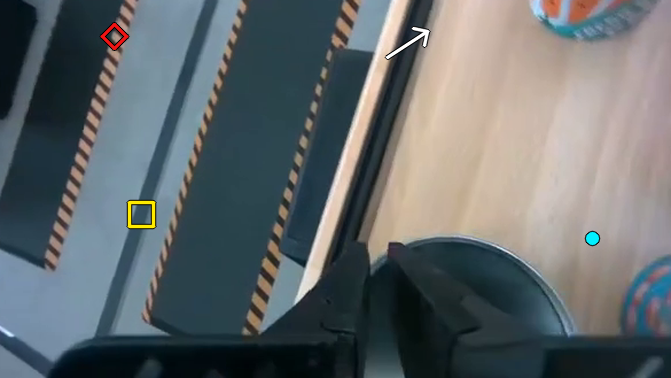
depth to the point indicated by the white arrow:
0.7 feet
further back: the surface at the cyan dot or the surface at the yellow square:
The surface at the yellow square
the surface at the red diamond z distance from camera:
5.3 feet
